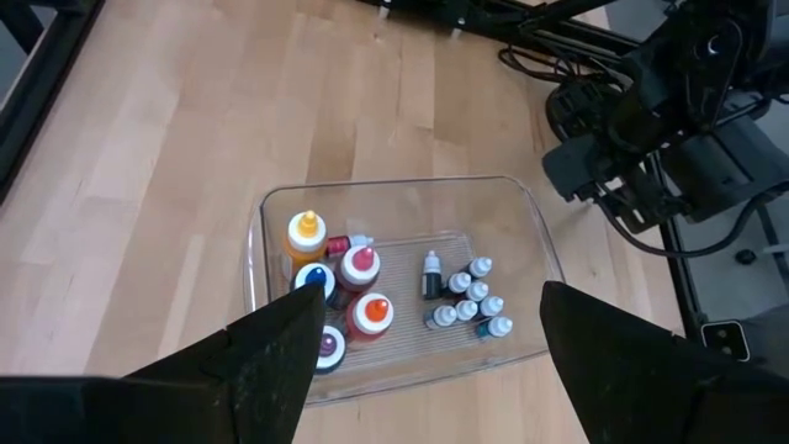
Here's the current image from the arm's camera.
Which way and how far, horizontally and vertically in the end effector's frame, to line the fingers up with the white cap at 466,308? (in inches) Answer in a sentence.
To center the white cap at 466,308 on the tool axis, the gripper moves 2 inches right and 6 inches down.
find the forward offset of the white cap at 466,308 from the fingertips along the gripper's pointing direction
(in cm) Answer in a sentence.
Only counting the approach direction, the white cap at 466,308 is forward of the fingertip plane by 23 centimetres.
